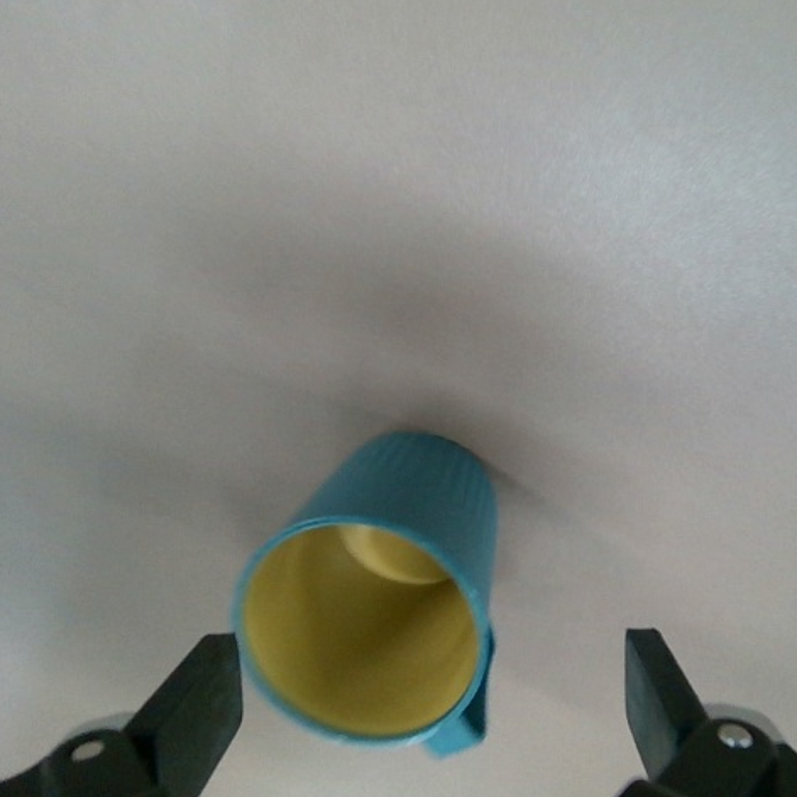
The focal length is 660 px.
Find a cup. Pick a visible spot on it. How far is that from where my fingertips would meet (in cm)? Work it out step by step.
Where the fingertips would meet: pixel (433, 642), depth: about 16.4 cm
Cup: pixel (361, 620), depth: about 26.1 cm
Ahead = object depth - fingertip depth = 26.1 - 16.4 = 9.7 cm
Right of the fingertips: about -3.5 cm
Down from the fingertips: about 2.7 cm
Straight-line distance = sqrt(ahead^2 + right^2 + down^2) = sqrt(9.7^2 + (-3.5)^2 + 2.7^2) = 10.7 cm
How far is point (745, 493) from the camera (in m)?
0.28
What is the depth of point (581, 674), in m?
0.30
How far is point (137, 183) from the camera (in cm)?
27.0
